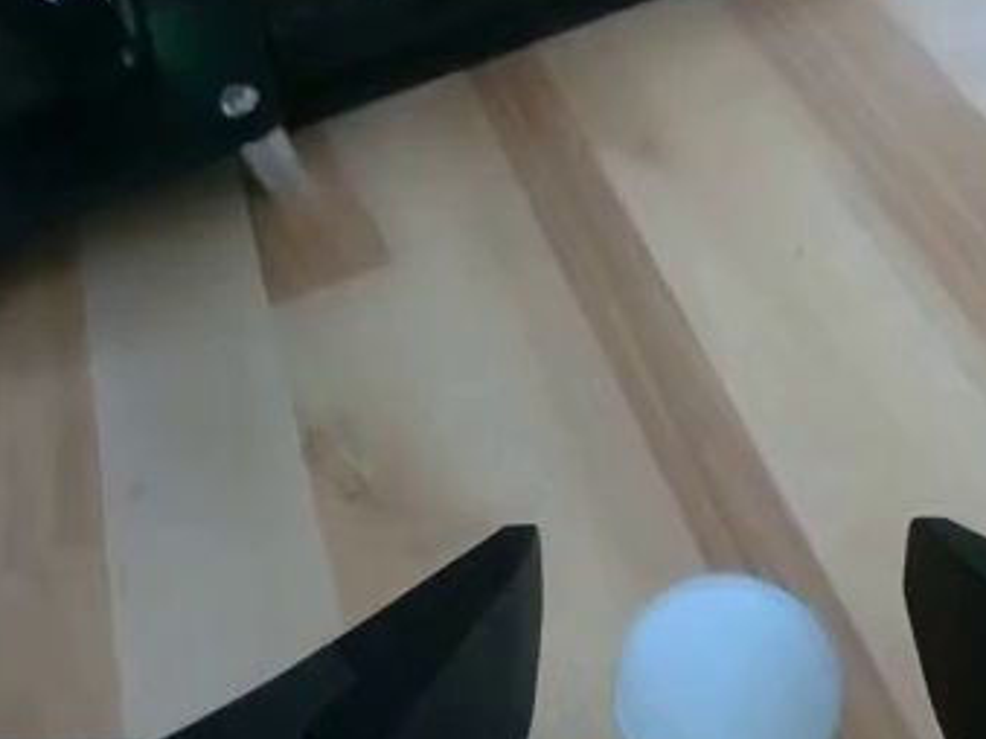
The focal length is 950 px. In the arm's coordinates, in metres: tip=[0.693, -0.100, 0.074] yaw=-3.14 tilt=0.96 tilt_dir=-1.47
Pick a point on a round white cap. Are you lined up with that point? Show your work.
Round white cap: at (728, 705)
Going straight down, the gripper lands at: (720, 576)
Offset right in the picture ~ 0.000 m
Offset up in the picture ~ -0.015 m
Picture right, in the arm's axes = (cos(yaw), sin(yaw)) = (cos(-3.14), sin(-3.14)) = (-1.000, -0.002)
Picture up, in the arm's axes = (-sin(yaw), cos(yaw)) = (0.002, -1.000)
Move = offset right * picture right + offset up * picture up = 0.000 * (-1.000, -0.002) + (-0.015) * (0.002, -1.000) = (0.000, 0.015) m
New position = tip + move = (0.693, -0.100) + (0.000, 0.015) = (0.693, -0.085) m
Distance to move = sqrt(0.000**2 + 0.015**2) = 0.015 m
Lined up (within 0.02 m)? 0.015 < 0.02, so yes
